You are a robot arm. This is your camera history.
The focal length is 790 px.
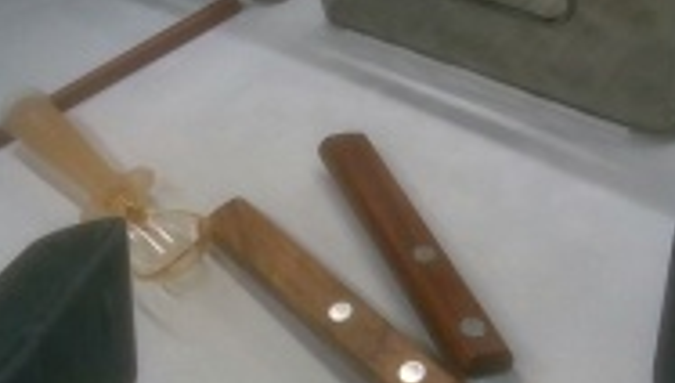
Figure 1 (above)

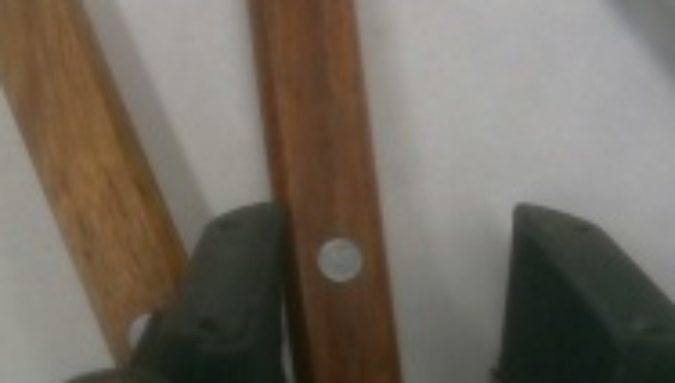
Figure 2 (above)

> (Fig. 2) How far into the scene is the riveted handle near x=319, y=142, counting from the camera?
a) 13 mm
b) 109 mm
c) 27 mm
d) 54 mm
b) 109 mm
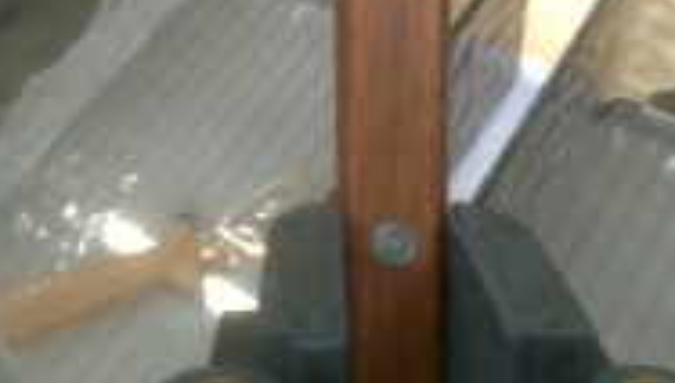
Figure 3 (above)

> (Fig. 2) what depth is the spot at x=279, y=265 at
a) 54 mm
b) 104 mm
b) 104 mm
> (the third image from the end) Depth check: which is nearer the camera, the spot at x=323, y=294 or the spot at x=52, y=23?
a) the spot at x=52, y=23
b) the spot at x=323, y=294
b) the spot at x=323, y=294
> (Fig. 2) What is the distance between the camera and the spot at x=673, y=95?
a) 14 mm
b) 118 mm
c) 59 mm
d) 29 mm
b) 118 mm
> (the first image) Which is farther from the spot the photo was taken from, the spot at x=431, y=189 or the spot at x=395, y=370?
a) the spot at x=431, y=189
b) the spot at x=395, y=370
a) the spot at x=431, y=189
